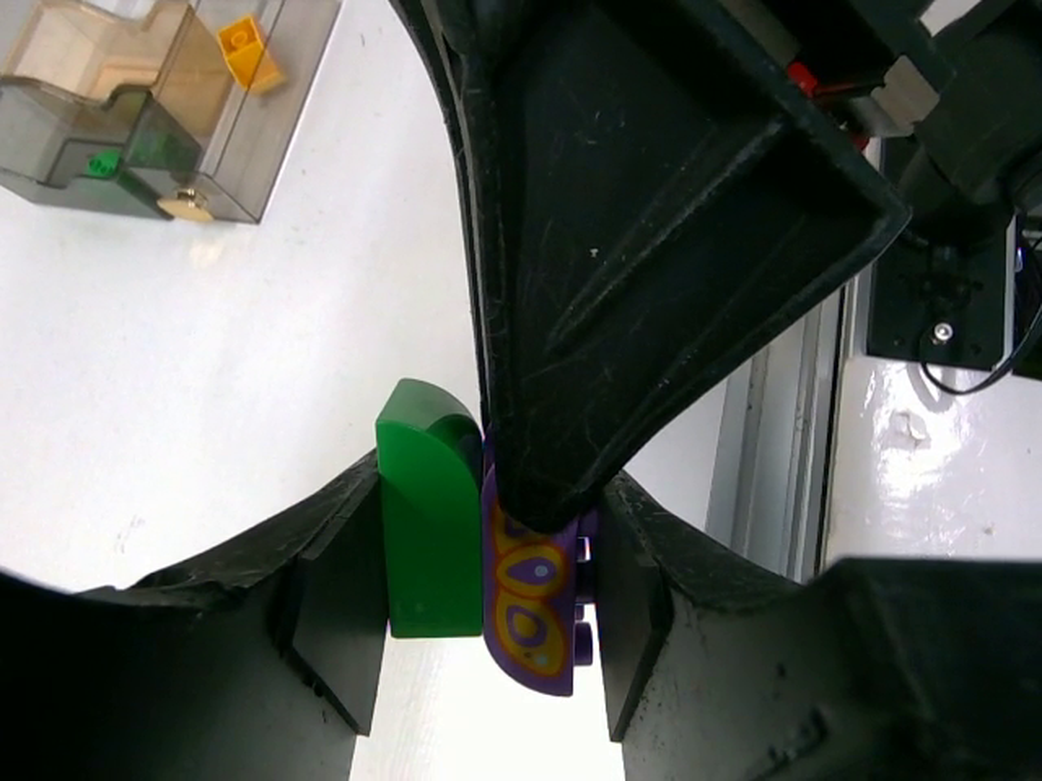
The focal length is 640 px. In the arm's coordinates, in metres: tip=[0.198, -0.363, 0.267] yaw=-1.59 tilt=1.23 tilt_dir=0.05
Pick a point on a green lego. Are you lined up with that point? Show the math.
Green lego: pixel (432, 513)
Spot straight below the gripper: (495, 467)
Error right in the picture ≈ -0.007 m
Error up in the picture ≈ -0.014 m
Picture right, in the arm's axes = (cos(yaw), sin(yaw)) = (cos(-1.59), sin(-1.59)) = (-0.019, -1.000)
Picture up, in the arm's axes = (-sin(yaw), cos(yaw)) = (1.000, -0.019)
Move = error right * picture right + error up * picture up = -0.007 * (-0.019, -1.000) + (-0.014) * (1.000, -0.019) = (-0.014, 0.007) m
Goal = tip + move = (0.198, -0.363) + (-0.014, 0.007) = (0.184, -0.356) m
Length of the move = sqrt((-0.014)^2 + 0.007^2) = 0.016 m
Lined up (within 0.02 m)? 0.016 < 0.02, so yes
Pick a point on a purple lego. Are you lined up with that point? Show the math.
Purple lego: pixel (536, 610)
Spot straight below the gripper: (495, 467)
Error right in the picture ≈ 0.012 m
Error up in the picture ≈ -0.032 m
Picture right, in the arm's axes = (cos(yaw), sin(yaw)) = (cos(-1.59), sin(-1.59)) = (-0.019, -1.000)
Picture up, in the arm's axes = (-sin(yaw), cos(yaw)) = (1.000, -0.019)
Move = error right * picture right + error up * picture up = 0.012 * (-0.019, -1.000) + (-0.032) * (1.000, -0.019) = (-0.032, -0.011) m
Goal = tip + move = (0.198, -0.363) + (-0.032, -0.011) = (0.166, -0.374) m
Length of the move = sqrt((-0.032)^2 + (-0.011)^2) = 0.034 m
Lined up (within 0.02 m)? 0.034 >= 0.02, so no
